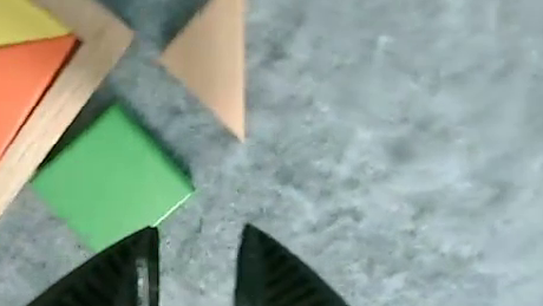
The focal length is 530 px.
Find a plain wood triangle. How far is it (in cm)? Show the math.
Pixel: (215, 51)
Edges: (162, 53), (244, 53)
Span in the image = 244 - 162 = 82 px
True span ≈ 2.3 cm
Depth = focal length · true span / span in the image = 530 · 2.3 / 82 = 14.9 cm
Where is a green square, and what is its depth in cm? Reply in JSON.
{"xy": [111, 177], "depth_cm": 15.6}
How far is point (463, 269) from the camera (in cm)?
17.8
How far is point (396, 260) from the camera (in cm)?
17.6
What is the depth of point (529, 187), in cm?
17.1
